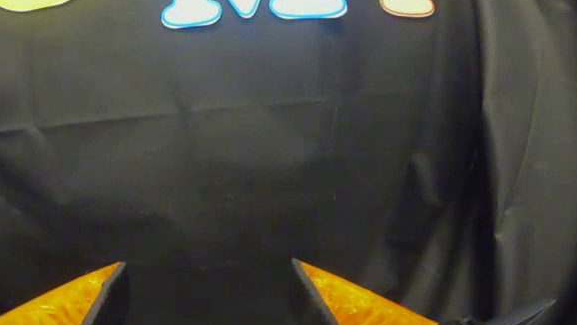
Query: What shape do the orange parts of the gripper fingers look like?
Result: They look like pointed triangles or wedges.
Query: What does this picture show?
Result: It shows a wrinkled black sheet filling the view, with parts of some white and coloured cut-outs along the top and two orange gripper fingers at the bottom.
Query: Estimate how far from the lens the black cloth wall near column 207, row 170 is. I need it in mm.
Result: Looks like 633 millimeters.
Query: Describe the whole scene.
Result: A creased black sheet covers nearly all of the view, with looser folds on the right. The lower parts of some pale cut-outs with coloured edges, and a yellow-green one, show along the top. Two gripper fingers with orange surfaces and dark edges reach in from the bottom, with nothing visible held between them.
